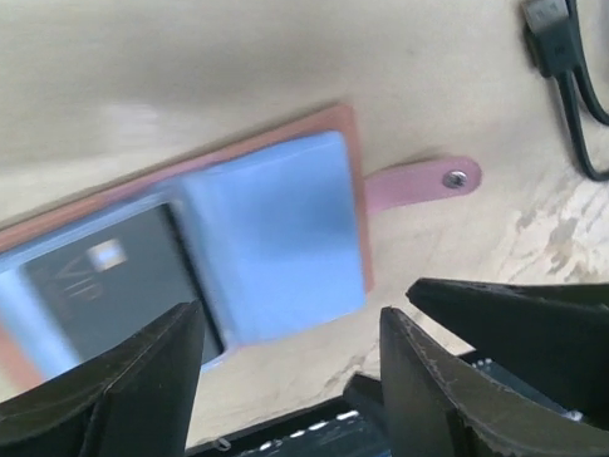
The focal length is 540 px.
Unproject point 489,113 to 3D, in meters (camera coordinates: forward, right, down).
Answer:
(0.258, 0.089, -0.056)

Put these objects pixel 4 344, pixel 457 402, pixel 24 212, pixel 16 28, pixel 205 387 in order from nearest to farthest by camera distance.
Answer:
pixel 457 402 < pixel 16 28 < pixel 24 212 < pixel 4 344 < pixel 205 387

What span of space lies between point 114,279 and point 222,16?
99 mm

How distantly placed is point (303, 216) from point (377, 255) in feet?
0.206

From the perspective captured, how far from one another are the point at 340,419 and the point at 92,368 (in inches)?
10.31

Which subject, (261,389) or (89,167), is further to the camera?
(261,389)

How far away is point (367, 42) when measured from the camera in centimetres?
20.7

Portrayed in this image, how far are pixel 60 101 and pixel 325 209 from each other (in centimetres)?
11.0

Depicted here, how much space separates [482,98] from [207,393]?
195 millimetres

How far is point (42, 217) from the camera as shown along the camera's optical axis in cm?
18.5

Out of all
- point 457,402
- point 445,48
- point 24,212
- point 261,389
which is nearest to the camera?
point 457,402

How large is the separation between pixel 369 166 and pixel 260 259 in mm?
64

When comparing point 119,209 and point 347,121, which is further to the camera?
point 347,121

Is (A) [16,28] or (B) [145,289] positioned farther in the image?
(B) [145,289]

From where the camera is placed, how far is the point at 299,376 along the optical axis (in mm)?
297

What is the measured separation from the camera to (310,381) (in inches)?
11.93

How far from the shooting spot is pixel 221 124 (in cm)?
19.7

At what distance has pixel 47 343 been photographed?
198 millimetres

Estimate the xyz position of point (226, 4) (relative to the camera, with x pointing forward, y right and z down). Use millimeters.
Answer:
(176, -25, -73)

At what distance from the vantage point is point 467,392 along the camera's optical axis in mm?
86

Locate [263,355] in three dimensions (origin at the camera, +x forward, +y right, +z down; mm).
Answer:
(274, -21, 65)

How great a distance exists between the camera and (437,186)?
260 mm

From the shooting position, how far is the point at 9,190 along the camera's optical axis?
17.5cm
